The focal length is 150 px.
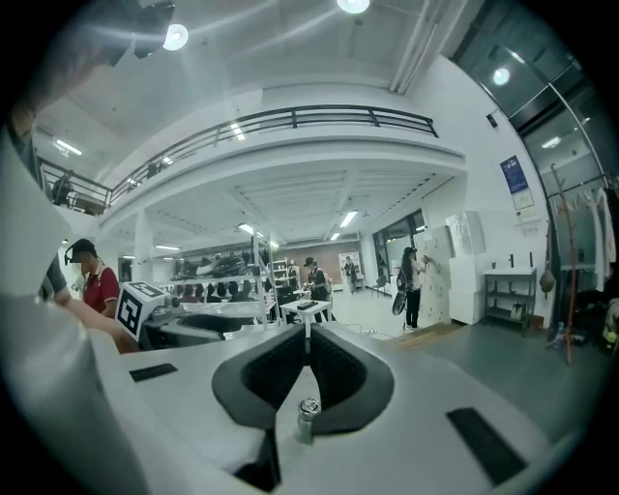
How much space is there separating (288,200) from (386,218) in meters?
3.559

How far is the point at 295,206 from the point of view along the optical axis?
340.9 centimetres

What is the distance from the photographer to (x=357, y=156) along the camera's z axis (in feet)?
5.054

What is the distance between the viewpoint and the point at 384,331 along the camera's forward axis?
2.544 meters

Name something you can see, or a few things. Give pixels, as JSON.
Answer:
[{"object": "cup", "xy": [306, 418]}]

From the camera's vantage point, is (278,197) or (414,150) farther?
(278,197)

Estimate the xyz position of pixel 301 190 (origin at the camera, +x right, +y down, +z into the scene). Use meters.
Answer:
(-0.184, -1.247, 2.739)

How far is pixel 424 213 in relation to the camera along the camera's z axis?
2.861 metres

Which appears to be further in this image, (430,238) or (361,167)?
(430,238)

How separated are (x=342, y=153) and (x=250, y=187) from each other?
1.628m

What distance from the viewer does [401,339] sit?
76.09 inches

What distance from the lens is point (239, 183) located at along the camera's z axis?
69.00 inches

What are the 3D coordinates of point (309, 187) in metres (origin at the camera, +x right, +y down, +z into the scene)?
(-0.012, -1.268, 2.610)

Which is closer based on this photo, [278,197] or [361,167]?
[361,167]

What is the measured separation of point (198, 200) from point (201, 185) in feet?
3.324

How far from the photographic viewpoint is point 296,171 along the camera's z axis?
5.624ft

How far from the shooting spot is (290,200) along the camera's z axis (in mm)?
3091

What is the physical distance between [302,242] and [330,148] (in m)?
4.751
